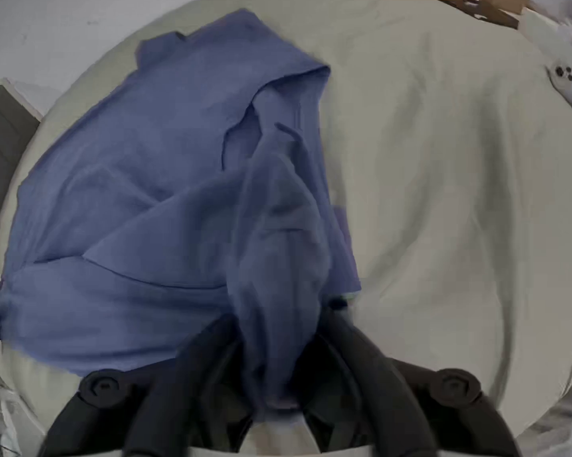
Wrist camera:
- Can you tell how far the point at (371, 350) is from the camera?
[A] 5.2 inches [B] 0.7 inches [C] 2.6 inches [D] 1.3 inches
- [C]
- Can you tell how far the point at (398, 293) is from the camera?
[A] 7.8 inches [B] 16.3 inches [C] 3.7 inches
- [C]
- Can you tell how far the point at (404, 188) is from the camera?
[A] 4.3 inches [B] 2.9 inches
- [A]
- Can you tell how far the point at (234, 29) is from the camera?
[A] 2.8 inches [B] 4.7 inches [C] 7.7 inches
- [C]
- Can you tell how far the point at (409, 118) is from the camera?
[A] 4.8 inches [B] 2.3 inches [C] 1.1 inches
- [A]
